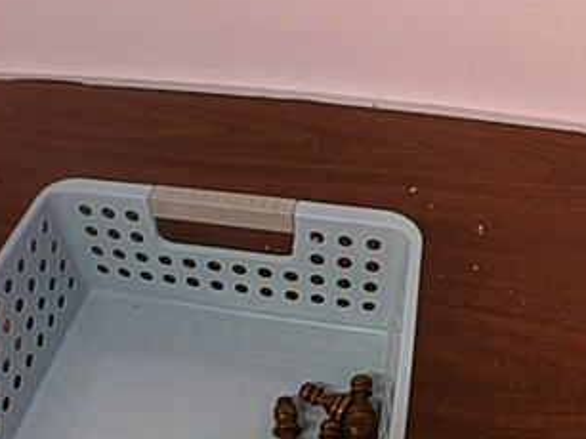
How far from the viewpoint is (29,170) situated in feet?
1.627

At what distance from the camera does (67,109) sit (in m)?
0.560

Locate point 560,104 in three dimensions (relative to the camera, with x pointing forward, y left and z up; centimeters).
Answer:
(53.0, -23.5, 9.9)

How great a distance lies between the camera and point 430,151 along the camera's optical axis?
493 mm

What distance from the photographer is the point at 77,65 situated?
61.8 centimetres

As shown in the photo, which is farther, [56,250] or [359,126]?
[359,126]

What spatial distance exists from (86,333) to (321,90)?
30.9 cm

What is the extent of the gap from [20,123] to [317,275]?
34.7 centimetres

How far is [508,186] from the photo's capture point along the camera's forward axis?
46.0 cm

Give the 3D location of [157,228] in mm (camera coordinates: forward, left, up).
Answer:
(357, 76, -5)

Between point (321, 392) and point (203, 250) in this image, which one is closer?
point (321, 392)

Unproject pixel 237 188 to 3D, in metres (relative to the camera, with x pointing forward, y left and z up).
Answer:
(0.472, 0.040, 0.023)

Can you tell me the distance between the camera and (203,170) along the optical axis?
1.598 feet

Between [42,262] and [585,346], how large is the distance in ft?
1.045

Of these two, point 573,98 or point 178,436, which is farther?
point 573,98

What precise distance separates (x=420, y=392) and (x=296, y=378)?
6.8cm

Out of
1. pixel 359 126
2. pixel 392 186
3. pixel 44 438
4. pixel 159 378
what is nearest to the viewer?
pixel 44 438

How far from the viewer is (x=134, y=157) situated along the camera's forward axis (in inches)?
19.80

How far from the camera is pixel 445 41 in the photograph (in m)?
0.520

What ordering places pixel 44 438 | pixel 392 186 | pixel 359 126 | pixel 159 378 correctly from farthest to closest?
pixel 359 126 > pixel 392 186 > pixel 159 378 > pixel 44 438

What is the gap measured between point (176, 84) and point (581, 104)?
365mm

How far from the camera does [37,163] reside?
50.3cm

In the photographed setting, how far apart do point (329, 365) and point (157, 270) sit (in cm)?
11.4
